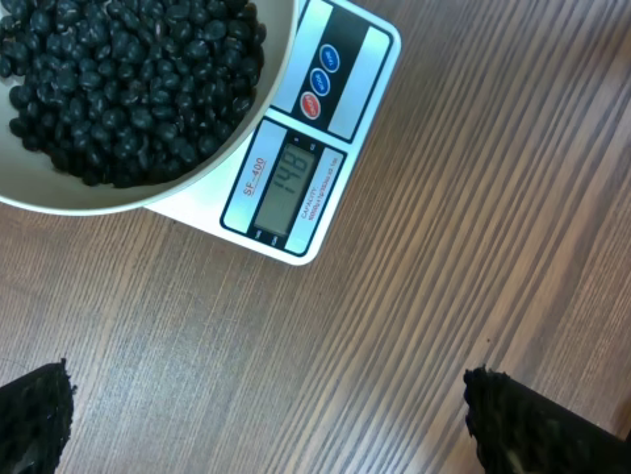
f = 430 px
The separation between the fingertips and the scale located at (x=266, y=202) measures 17cm.
